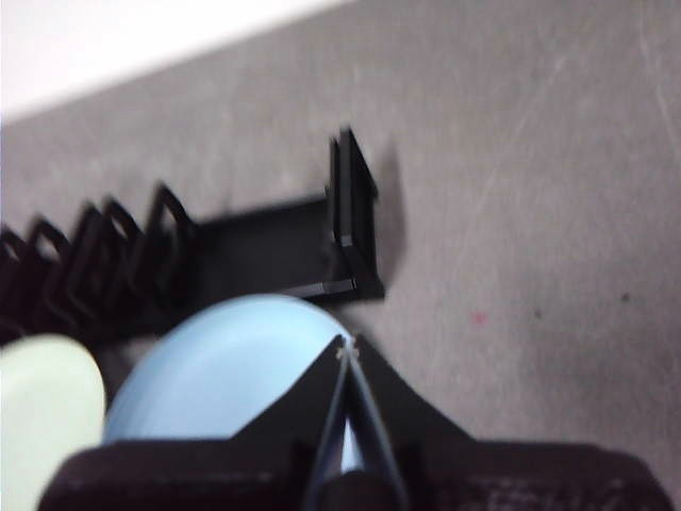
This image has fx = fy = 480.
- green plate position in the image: 44,404
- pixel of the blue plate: 218,367
